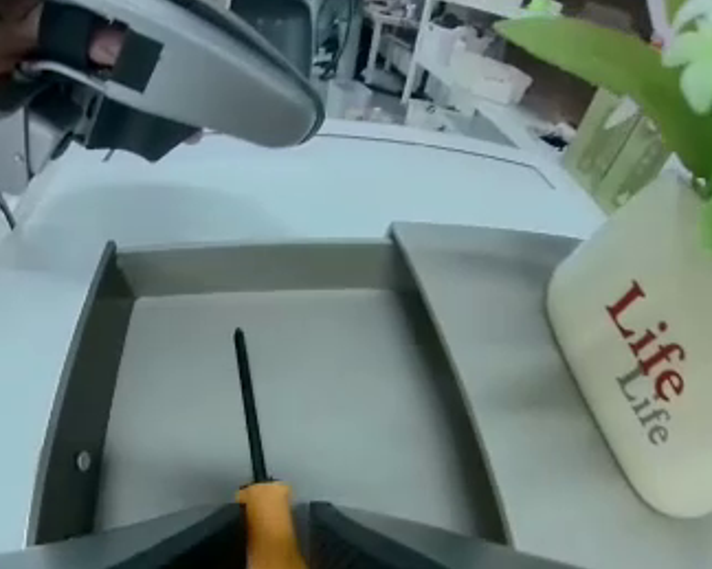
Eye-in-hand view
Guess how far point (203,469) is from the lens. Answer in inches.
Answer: roughly 4.2 inches
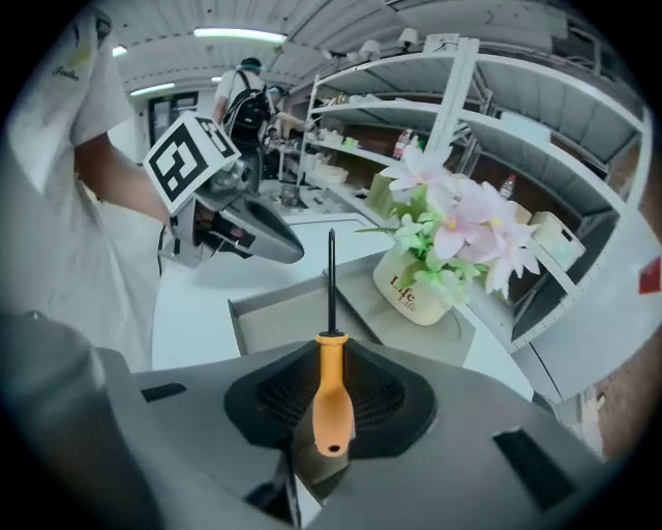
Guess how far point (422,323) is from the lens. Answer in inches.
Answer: roughly 7.4 inches
